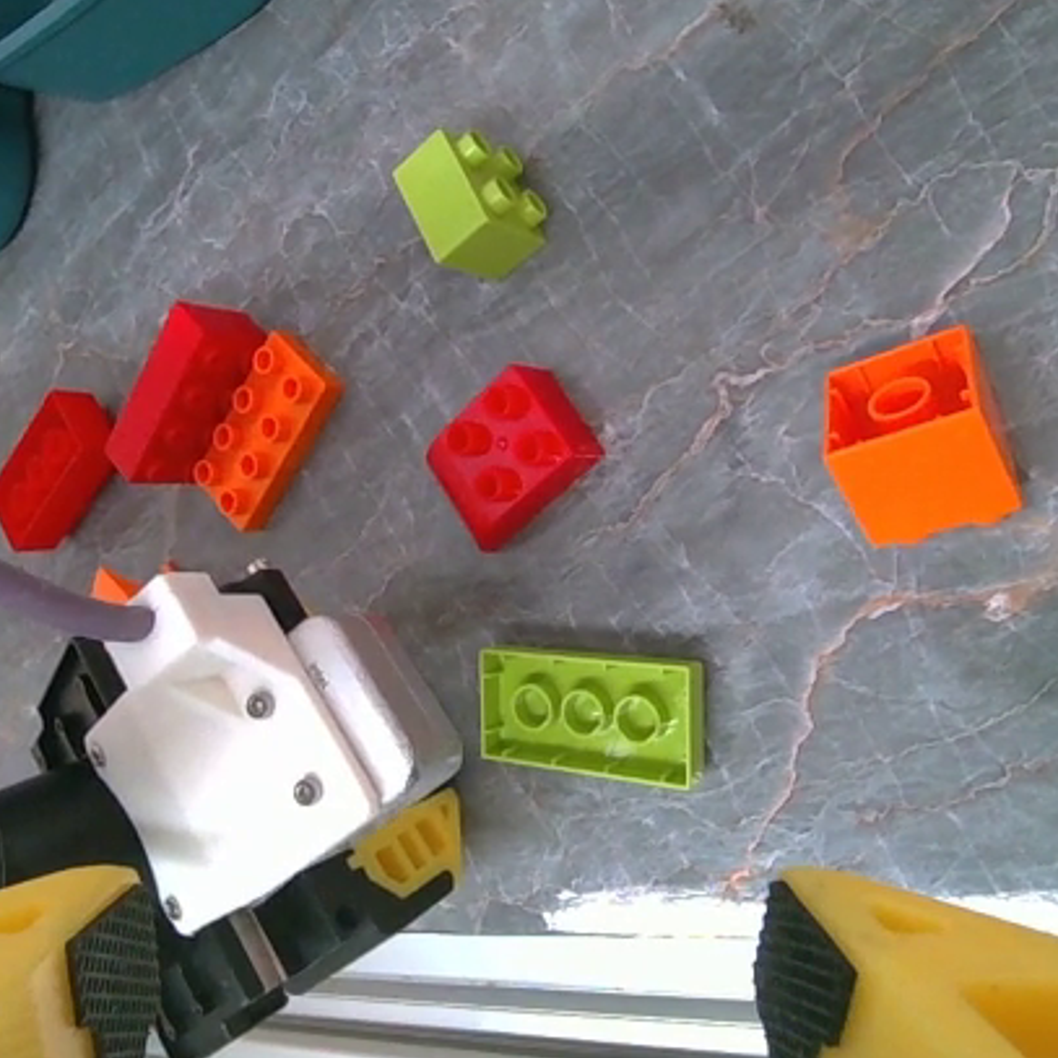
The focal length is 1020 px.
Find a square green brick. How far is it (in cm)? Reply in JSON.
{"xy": [614, 718], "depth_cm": 26.8}
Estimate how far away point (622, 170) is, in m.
0.273
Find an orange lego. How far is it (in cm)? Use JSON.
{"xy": [916, 453], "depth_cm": 20.8}
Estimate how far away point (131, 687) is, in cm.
21.0
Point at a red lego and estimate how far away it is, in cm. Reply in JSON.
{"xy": [518, 445], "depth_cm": 27.3}
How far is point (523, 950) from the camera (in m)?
0.302
